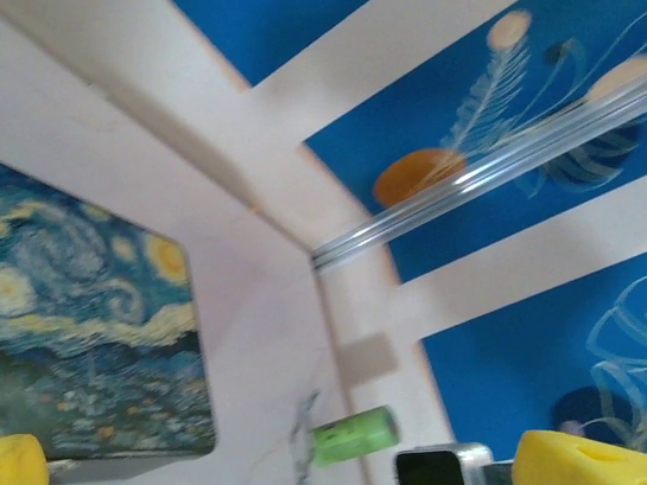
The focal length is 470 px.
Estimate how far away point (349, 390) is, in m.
0.836
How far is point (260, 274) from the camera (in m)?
0.701
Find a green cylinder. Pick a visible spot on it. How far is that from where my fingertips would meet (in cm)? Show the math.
Where the fingertips would meet: pixel (279, 457), depth: about 9.4 cm
Green cylinder: pixel (369, 432), depth: about 56.3 cm
Ahead = object depth - fingertip depth = 56.3 - 9.4 = 46.9 cm
Right of the fingertips: about 11.7 cm
Down from the fingertips: about 14.4 cm
Distance = sqrt(ahead^2 + right^2 + down^2) = sqrt(46.9^2 + 11.7^2 + 14.4^2) = 50.4 cm
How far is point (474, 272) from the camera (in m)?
0.789
